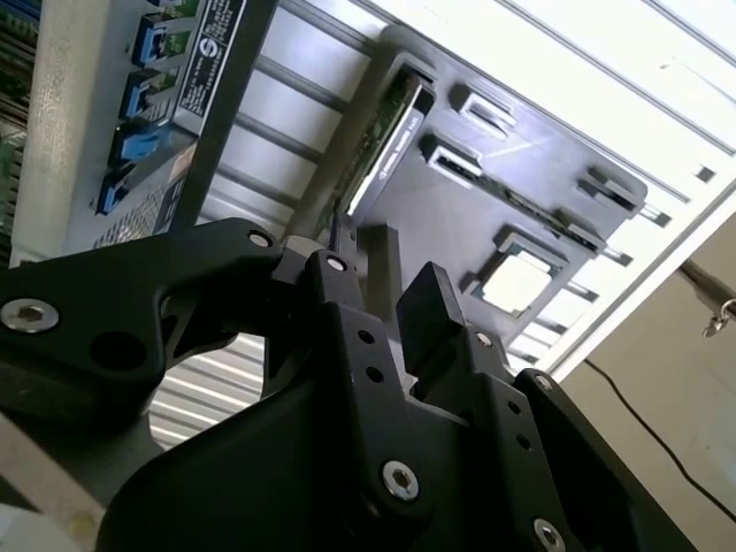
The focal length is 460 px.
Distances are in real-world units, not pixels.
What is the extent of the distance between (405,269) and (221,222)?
0.259 metres

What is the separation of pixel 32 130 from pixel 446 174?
218 mm

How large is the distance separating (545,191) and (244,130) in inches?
8.47

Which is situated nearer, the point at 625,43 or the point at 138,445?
the point at 138,445

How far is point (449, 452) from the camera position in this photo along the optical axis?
80mm

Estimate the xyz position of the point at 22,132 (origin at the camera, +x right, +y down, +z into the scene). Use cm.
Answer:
(-22.0, -9.1, 28.7)

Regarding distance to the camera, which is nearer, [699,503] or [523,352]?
[523,352]

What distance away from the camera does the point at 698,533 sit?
205.8 cm

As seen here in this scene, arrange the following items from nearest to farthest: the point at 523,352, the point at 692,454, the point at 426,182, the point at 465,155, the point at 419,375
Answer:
the point at 419,375
the point at 465,155
the point at 426,182
the point at 523,352
the point at 692,454

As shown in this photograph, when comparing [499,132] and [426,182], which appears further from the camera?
[426,182]

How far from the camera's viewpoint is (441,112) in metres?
0.297

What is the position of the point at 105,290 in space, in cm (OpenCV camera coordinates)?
(-4.2, 0.2, 7.2)

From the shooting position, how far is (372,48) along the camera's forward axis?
0.929 ft

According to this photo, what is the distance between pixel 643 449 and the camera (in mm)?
1744

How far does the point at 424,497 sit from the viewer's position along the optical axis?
6.1 cm

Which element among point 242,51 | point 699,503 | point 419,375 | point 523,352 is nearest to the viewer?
point 419,375

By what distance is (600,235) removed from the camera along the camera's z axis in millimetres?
340

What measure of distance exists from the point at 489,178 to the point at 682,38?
142 mm

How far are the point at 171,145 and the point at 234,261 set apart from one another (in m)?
0.199

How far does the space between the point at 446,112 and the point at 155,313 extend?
0.265 meters

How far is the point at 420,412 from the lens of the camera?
85 millimetres

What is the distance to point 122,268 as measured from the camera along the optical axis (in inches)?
3.09

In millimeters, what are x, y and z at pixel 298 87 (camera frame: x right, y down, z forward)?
(-45, -122, 295)
